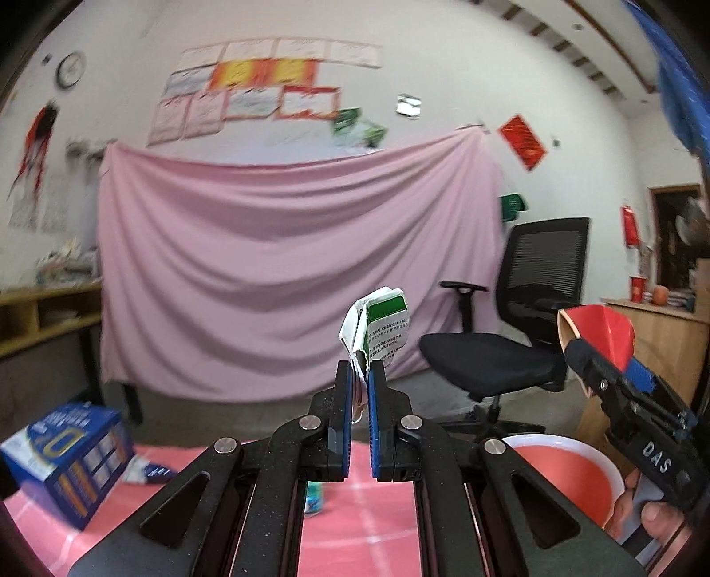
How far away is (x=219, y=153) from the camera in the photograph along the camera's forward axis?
94.2 centimetres

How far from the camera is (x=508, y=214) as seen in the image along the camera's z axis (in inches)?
42.80

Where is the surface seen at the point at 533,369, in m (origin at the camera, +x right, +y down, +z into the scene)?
(0.485, 0.192, 0.613)

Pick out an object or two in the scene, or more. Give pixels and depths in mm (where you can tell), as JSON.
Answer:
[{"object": "torn green-and-white paper package", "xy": [380, 331], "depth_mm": 144}, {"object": "black office chair", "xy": [510, 346], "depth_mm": 844}, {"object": "blue carton", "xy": [71, 457]}, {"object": "pink sheet", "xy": [289, 266], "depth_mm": 996}]

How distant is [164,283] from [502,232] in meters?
1.495

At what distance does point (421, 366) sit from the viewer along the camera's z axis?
3.735 ft

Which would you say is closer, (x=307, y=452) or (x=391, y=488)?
(x=307, y=452)

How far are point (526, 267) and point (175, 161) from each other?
4.894 ft

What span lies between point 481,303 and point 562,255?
1.471 feet

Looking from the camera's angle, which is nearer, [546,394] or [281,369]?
[281,369]

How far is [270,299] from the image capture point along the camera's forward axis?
98.7 centimetres

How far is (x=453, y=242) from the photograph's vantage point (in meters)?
1.114

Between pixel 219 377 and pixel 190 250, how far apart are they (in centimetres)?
50.7

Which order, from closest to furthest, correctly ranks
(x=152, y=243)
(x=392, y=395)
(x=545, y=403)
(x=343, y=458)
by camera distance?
(x=343, y=458)
(x=392, y=395)
(x=152, y=243)
(x=545, y=403)

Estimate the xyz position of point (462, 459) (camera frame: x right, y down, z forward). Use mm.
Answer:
(31, 46, 65)

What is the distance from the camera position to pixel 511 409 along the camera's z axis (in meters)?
1.253

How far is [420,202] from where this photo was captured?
1085 mm

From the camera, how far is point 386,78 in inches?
40.94
